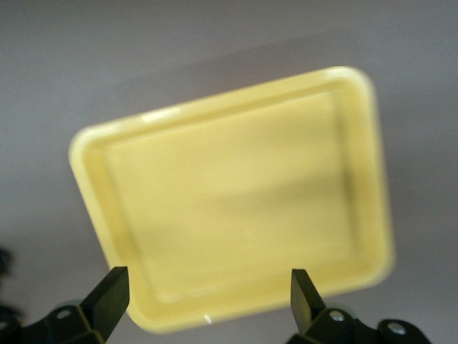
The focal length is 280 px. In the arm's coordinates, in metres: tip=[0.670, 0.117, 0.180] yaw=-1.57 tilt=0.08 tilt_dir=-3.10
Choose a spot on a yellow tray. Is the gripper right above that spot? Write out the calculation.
Yellow tray: at (217, 193)
Spot straight below the gripper: (220, 192)
Offset right in the image ~ -0.004 m
Offset up in the image ~ -0.002 m
Image right, in the arm's axes = (cos(yaw), sin(yaw)) = (cos(-1.57), sin(-1.57)) = (0.001, -1.000)
Image up, in the arm's axes = (-sin(yaw), cos(yaw)) = (1.000, 0.001)
Move = offset right * image right + offset up * image up = -0.004 * (0.001, -1.000) + (-0.002) * (1.000, 0.001) = (-0.002, 0.004) m
Target = tip + move = (0.670, 0.117) + (-0.002, 0.004) = (0.668, 0.121) m
Distance to move = sqrt((-0.002)**2 + 0.004**2) = 0.004 m
Lined up (within 0.02 m)? 0.004 < 0.02, so yes
